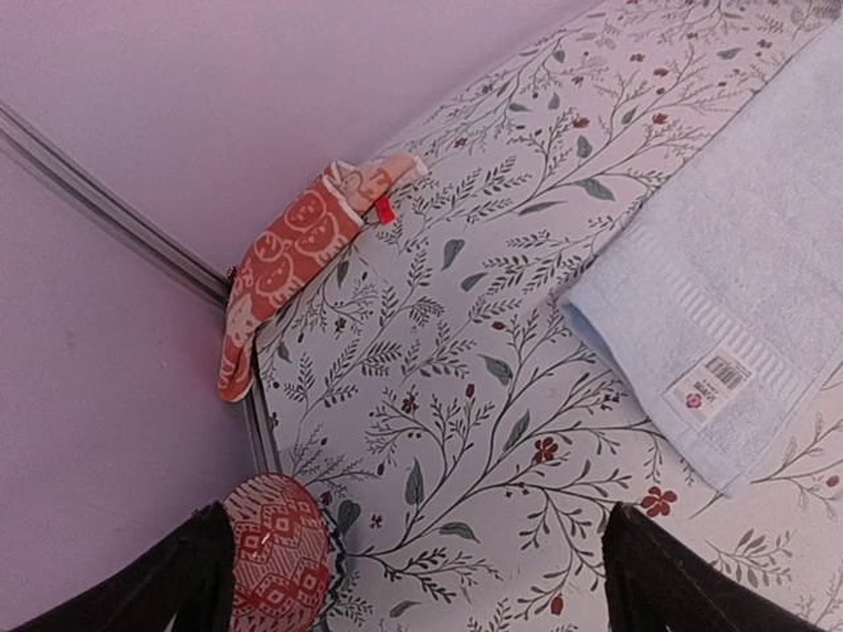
Would the gripper be moving away from the pale towel at (x=721, y=277) if it shifted to the right? True or false? Answer: False.
Which horizontal direction in the frame leads the red patterned bowl at (x=279, y=529) to the pale towel at (x=721, y=277)? Answer: Right.
Straight-line distance from the fingertips of the gripper to the sewn-in label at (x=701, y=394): at most 5 inches? True or false? Answer: False.
On screen, must the pale towel at (x=721, y=277) move down or up to reach the sewn-in label? Answer: Down.
Which way, up or down in the image, would the red patterned bowl at (x=279, y=529) have to slide to end up at the sewn-in label? Answer: Up.
